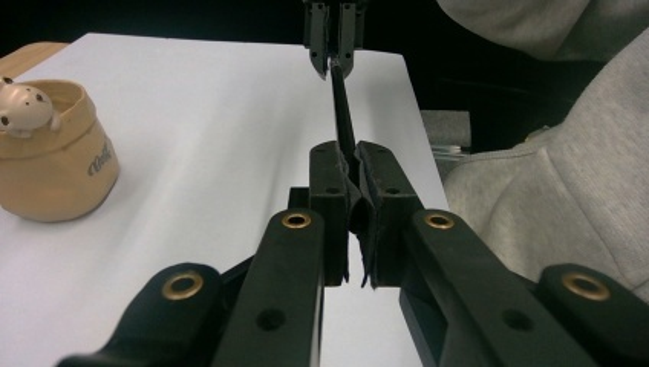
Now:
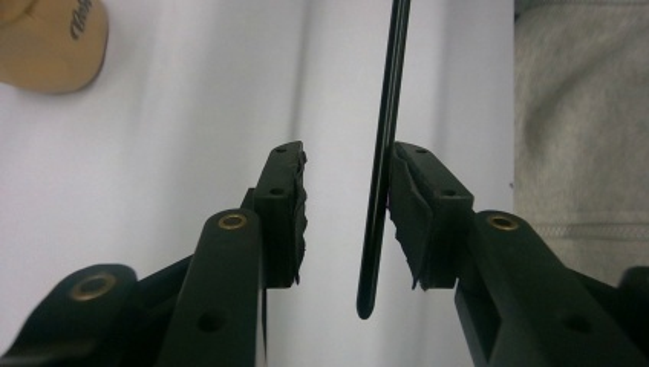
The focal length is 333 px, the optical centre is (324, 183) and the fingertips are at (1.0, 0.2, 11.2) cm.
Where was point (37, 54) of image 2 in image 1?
[54, 181]
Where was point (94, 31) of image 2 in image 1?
[105, 175]
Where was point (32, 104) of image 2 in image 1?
[27, 231]
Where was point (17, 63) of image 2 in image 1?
[33, 188]
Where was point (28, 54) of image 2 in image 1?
[47, 180]
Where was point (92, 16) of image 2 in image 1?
[108, 164]
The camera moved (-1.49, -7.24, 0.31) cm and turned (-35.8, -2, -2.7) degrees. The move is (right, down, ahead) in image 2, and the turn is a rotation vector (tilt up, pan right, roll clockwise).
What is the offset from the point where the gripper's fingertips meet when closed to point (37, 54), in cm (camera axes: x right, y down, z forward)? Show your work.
Same point in image 1: (54, 181)
Lens distortion: small
Without the rotation = (54, 181) rotated by (35.8, 2, 2.7) degrees = (15, -73)
Parallax in y = -73 - 54 = -127 px
Pixels from centre = -73 - 183 = -256 px
Depth = (focal length × move down - pixels from centre × move ahead) / parallax = (333 × (-7.24) - (-256) × 0.31) / (-127) = (-2410.92 - (-79.36)) / (-127) = -2331.56 / (-127) = 18.4 cm
Right of the camera ≈ -16.0 cm
Down from the camera ≈ -7.2 cm
From the fingertips = (right, down, depth) - fingertips = (-16.0, -7.2, 18.4) - (1.0, 0.2, 11.2) = (-17.0, -7.4, 7.2) cm
Between the fingers? no
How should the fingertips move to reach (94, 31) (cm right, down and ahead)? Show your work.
Same point in image 1: (105, 175)
Lens distortion: small
Without the rotation = (105, 175) rotated by (35.8, 2, 2.7) degrees = (73, -80)
Parallax in y = -80 - 31 = -111 px
Pixels from centre = -80 - 183 = -263 px
Depth = (focal length × move down - pixels from centre × move ahead) / parallax = (333 × (-7.24) - (-263) × 0.31) / (-111) = (-2410.92 - (-81.53)) / (-111) = -2329.39 / (-111) = 21.0 cm
Right of the camera ≈ -14.7 cm
Down from the camera ≈ -9.7 cm
From the fingertips = (right, down, depth) - fingertips = (-14.7, -9.7, 21.0) - (1.0, 0.2, 11.2) = (-15.7, -9.9, 9.8) cm
Between the fingers? no
